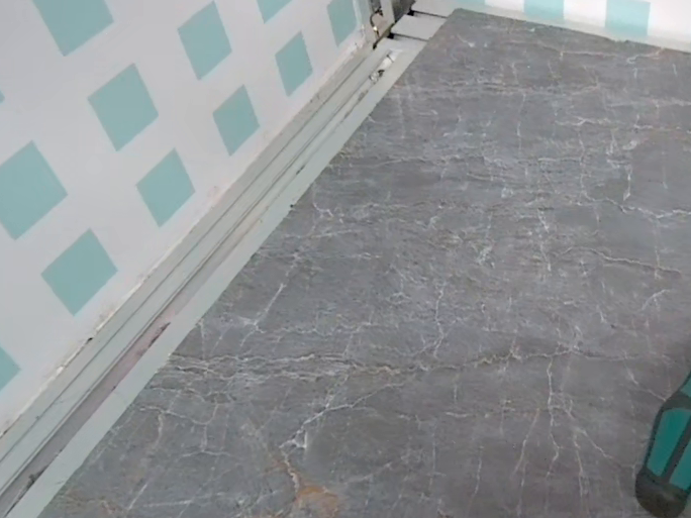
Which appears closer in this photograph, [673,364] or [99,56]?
[673,364]

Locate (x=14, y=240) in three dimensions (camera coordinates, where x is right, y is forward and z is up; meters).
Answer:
(-0.160, 0.412, 0.009)

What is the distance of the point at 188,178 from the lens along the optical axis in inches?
19.48

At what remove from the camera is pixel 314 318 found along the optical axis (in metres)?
0.335

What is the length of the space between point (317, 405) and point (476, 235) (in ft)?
0.353

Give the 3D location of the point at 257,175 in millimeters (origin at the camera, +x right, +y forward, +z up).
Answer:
(-48, 457, 50)

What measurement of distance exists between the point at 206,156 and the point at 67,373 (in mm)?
195

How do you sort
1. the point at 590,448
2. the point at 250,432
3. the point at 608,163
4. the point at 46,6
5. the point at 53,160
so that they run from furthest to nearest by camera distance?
the point at 53,160 → the point at 46,6 → the point at 608,163 → the point at 250,432 → the point at 590,448

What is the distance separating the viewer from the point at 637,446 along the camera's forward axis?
0.278 m

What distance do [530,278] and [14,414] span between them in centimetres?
27.8

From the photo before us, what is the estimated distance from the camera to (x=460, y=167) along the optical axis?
0.367 meters

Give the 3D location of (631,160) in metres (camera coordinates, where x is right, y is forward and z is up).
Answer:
(0.161, 0.355, 0.053)

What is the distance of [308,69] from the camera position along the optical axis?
1.851 ft

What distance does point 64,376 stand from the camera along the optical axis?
345 millimetres

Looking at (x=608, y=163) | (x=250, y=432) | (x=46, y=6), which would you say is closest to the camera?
(x=250, y=432)

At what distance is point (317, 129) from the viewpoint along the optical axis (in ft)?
1.579

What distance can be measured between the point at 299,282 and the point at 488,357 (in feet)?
0.319

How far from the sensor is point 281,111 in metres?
0.554

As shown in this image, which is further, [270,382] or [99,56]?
[99,56]

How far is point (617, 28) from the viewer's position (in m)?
0.506

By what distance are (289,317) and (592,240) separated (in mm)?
152

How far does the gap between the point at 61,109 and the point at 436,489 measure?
0.903 feet

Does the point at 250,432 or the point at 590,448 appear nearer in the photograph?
the point at 590,448
